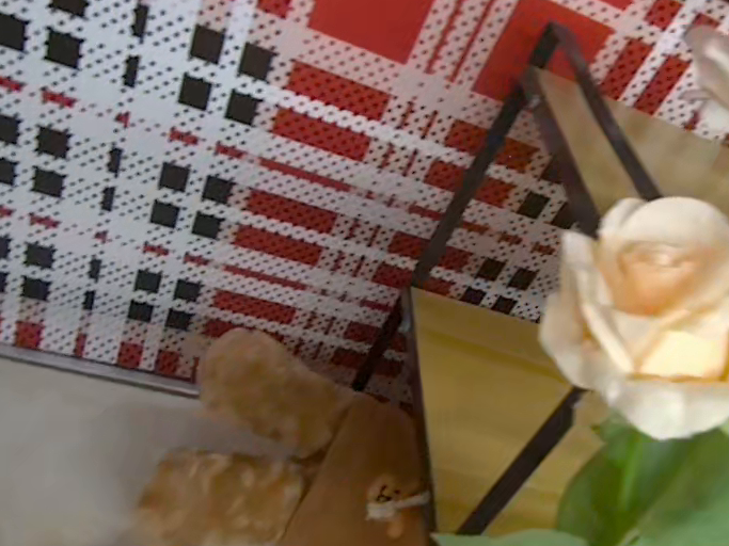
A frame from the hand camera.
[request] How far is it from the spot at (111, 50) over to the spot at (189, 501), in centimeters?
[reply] 26.3 centimeters
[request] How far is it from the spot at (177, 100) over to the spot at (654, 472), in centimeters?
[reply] 37.1 centimeters
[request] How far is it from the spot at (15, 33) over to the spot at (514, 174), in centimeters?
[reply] 33.9 centimeters
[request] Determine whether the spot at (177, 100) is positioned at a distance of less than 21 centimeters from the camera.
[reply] No
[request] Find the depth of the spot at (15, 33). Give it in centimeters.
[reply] 44.6 centimeters
